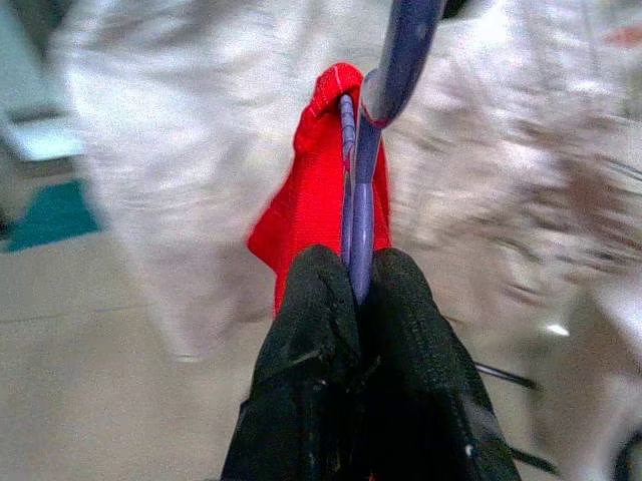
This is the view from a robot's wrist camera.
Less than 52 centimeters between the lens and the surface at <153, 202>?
Yep.
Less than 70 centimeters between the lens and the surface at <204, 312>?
Yep.
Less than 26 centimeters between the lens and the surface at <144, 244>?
Nope.
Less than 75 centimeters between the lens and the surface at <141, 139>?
Yep.
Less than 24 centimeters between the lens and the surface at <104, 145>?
Nope.
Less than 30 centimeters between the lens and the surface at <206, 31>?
Nope.
